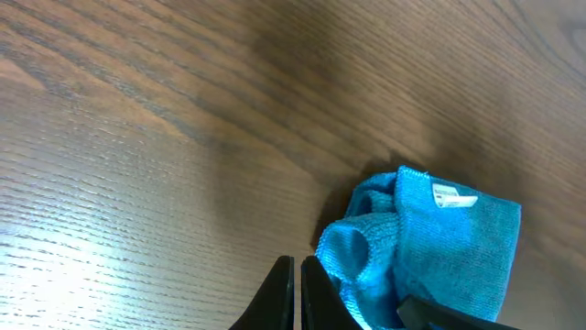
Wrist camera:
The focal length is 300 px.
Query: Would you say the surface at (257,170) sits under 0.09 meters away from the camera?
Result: No.
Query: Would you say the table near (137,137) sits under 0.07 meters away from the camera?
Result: No.
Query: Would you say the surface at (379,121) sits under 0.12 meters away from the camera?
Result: No.
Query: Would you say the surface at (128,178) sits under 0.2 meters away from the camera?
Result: Yes.
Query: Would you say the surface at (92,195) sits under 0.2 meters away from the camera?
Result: Yes.
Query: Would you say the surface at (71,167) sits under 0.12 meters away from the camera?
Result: No.
